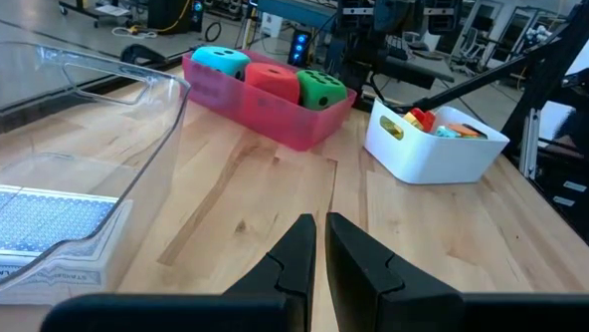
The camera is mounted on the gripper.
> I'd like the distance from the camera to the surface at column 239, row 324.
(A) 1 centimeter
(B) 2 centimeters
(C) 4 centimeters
C
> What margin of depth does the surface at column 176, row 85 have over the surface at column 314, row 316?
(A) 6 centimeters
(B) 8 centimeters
A
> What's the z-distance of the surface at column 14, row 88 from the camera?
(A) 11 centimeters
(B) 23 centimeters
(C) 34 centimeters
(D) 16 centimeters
C
